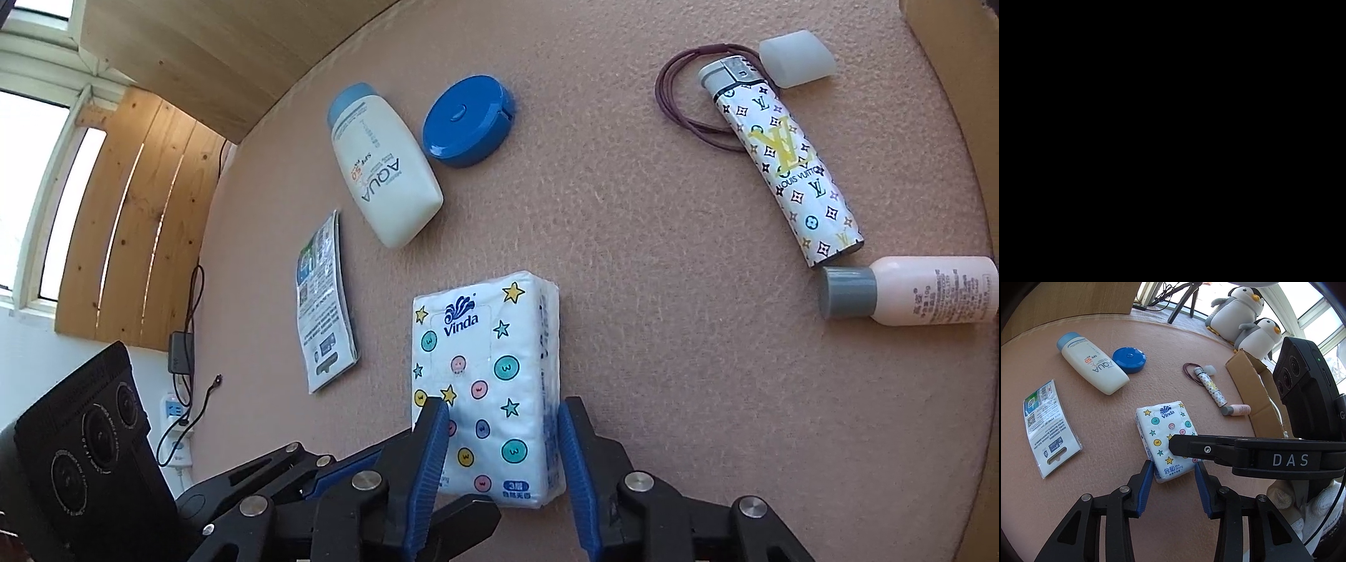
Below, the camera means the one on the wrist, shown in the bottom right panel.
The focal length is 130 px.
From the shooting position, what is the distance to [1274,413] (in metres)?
0.190

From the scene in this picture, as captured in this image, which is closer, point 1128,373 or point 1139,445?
point 1139,445

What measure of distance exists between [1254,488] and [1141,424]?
0.214 meters

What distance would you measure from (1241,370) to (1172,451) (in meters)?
0.249

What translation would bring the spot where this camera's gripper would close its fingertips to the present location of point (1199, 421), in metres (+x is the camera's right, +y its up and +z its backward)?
(0.036, 0.046, -0.053)

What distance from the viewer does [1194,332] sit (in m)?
0.304

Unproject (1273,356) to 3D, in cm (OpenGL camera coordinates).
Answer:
(86.1, 63.5, -78.2)

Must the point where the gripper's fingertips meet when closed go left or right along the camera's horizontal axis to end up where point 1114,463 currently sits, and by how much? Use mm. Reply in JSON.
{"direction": "left", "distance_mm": 59}

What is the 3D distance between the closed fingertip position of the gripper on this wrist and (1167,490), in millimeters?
31

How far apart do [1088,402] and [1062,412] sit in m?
0.034

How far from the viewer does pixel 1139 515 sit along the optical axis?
0.210ft

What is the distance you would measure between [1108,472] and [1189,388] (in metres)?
0.164

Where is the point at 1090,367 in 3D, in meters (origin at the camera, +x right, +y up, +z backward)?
(-0.093, 0.069, -0.115)

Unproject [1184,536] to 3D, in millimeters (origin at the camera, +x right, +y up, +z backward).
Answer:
(12, -124, -115)

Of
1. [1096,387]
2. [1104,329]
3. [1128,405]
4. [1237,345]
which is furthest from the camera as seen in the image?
[1237,345]

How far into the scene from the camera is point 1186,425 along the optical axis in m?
0.136

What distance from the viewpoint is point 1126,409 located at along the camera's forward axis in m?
0.144

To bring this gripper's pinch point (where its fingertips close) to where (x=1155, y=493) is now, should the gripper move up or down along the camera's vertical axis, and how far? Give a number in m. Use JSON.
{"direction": "down", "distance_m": 0.032}

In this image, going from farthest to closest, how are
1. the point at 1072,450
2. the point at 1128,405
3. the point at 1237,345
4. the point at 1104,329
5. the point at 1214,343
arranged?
the point at 1237,345 → the point at 1214,343 → the point at 1104,329 → the point at 1128,405 → the point at 1072,450

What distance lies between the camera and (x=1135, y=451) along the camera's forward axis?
0.434 ft

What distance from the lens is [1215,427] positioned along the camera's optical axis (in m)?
0.193

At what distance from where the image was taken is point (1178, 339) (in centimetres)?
25.4

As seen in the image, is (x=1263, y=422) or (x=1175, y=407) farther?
(x=1263, y=422)

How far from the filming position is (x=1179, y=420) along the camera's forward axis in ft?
0.442

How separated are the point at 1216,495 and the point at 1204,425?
0.121m

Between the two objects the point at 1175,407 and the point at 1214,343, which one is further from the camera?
the point at 1214,343

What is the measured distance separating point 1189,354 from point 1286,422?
0.324 metres
